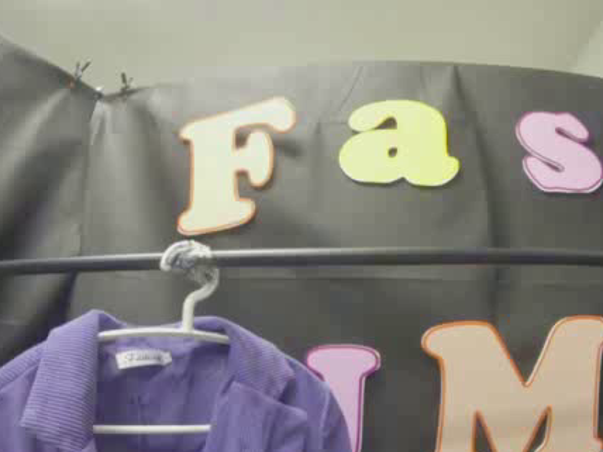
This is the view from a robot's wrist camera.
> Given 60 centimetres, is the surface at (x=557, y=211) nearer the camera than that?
No
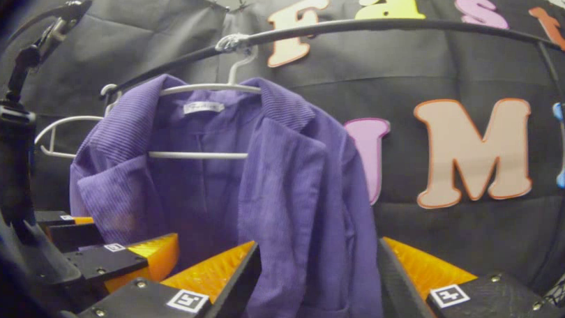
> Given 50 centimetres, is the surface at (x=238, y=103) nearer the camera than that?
Yes
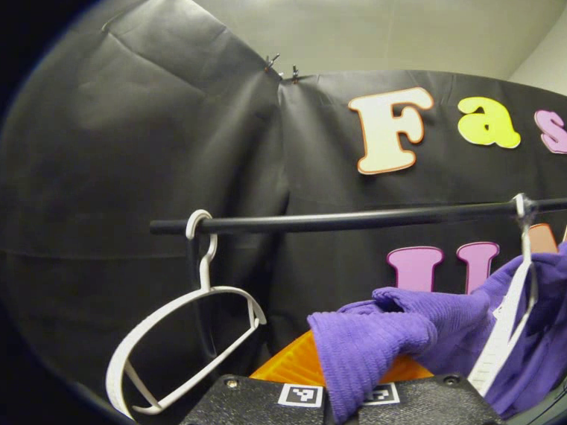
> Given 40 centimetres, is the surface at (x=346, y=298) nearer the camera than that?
No
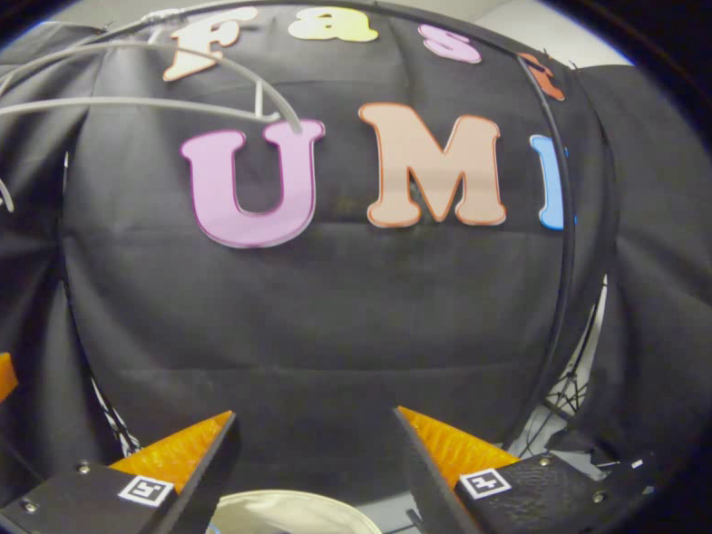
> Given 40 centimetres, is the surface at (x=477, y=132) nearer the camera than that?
No
